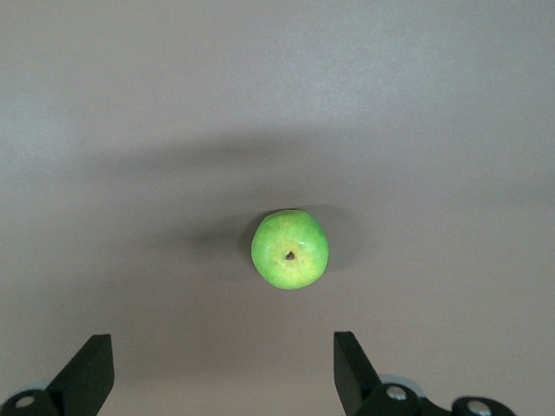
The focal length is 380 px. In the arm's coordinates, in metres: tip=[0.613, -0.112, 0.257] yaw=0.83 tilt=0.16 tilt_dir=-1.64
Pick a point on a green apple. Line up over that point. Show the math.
Green apple: pixel (290, 244)
Spot straight below the gripper: (265, 205)
Error right in the image ≈ 0.027 m
Error up in the image ≈ -0.022 m
Image right, in the arm's axes = (cos(yaw), sin(yaw)) = (cos(0.83), sin(0.83)) = (0.675, 0.738)
Image up, in the arm's axes = (-sin(yaw), cos(yaw)) = (-0.738, 0.675)
Move = error right × image right + error up × image up = 0.027 × (0.675, 0.738) + (-0.022) × (-0.738, 0.675) = (0.034, 0.005) m
Target = tip + move = (0.613, -0.112) + (0.034, 0.005) = (0.647, -0.107) m
Length of the move = √(0.034² + 0.005²) = 0.034 m
Lined up before the move (within 0.02 m)? 0.034 ≥ 0.02, so no
